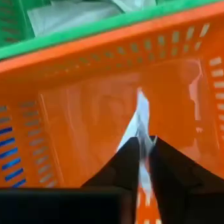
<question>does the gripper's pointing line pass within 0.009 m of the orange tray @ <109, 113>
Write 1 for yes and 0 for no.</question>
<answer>0</answer>
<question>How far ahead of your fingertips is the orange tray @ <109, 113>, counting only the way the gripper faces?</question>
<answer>about 4.7 cm</answer>
